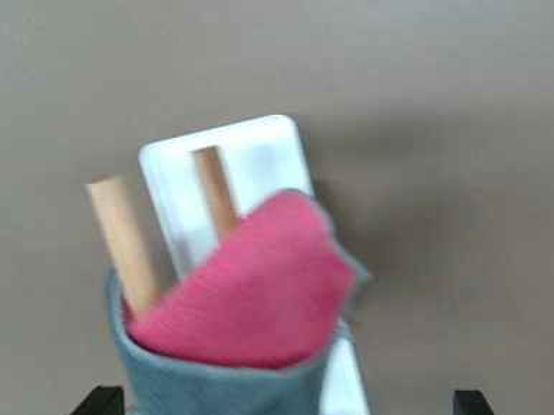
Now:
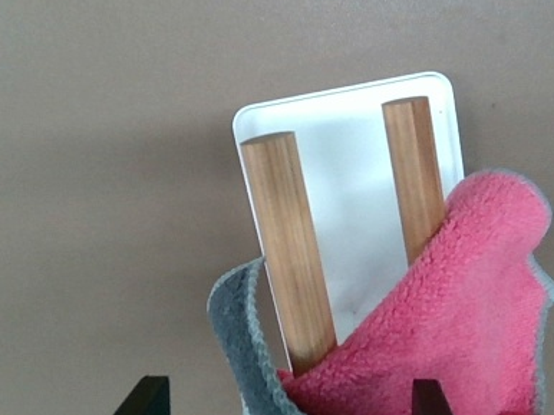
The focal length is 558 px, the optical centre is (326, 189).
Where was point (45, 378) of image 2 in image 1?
[25, 345]
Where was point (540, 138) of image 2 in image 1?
[366, 159]
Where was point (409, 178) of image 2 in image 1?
[211, 198]
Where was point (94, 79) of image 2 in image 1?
[44, 127]
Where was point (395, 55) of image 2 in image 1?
[253, 102]
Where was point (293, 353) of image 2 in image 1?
[132, 309]
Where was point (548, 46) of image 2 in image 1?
[364, 92]
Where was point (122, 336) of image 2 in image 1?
[78, 313]
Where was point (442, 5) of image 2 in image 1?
[284, 65]
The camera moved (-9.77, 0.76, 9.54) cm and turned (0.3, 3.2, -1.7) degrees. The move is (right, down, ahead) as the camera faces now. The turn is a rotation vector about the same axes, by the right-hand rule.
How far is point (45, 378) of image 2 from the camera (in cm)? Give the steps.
Same point in image 1: (25, 345)
Lens distortion: small
Corrected for the turn = (25, 345) rotated by (-0.3, -3.2, 1.7) degrees = (-22, 344)
Shift in x = -22 - 45 = -67 px
Pixels from centre = -22 - 326 = -348 px
Depth = (focal length * move right - pixels from centre * move ahead) / shift = (558 * (-9.77) - (-348) * 9.54) / (-67) = (-5451.66 - (-3319.92)) / (-67) = -2131.74 / (-67) = 31.8 cm
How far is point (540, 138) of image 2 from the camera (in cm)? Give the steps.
Same point in image 1: (366, 159)
Lens distortion: small
Corrected for the turn = (366, 159) rotated by (-0.3, -3.2, 1.7) degrees = (336, 163)
Shift in x = 336 - 540 = -204 px
Pixels from centre = 336 - 326 = 10 px
Depth = (focal length * move right - pixels from centre * move ahead) / shift = (558 * (-9.77) - 10 * 9.54) / (-204) = (-5451.66 - 95.4) / (-204) = -5547.06 / (-204) = 27.2 cm
